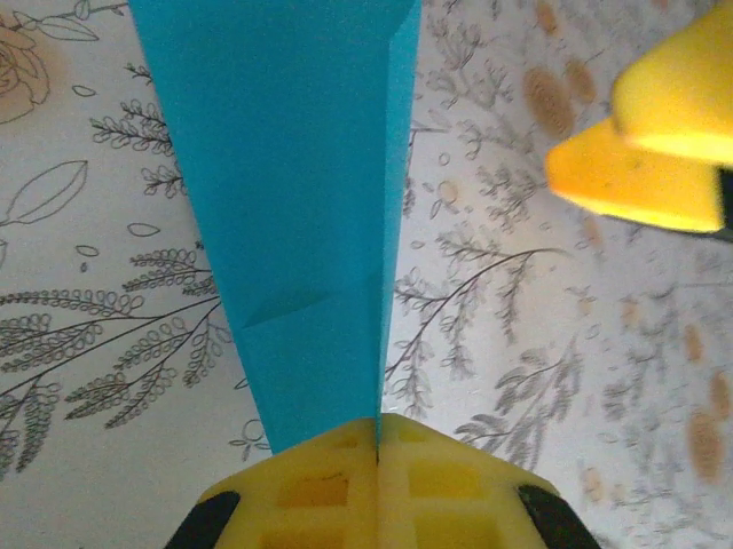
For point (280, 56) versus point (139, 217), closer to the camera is point (139, 217).
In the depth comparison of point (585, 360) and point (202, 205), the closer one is point (202, 205).
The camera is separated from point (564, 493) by 17.4 centimeters.
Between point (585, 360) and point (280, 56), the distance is 17.4 centimeters.
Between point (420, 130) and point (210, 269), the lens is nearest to point (210, 269).
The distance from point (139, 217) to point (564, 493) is 17.9 centimeters.
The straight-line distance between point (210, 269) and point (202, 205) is 1.7 centimeters.
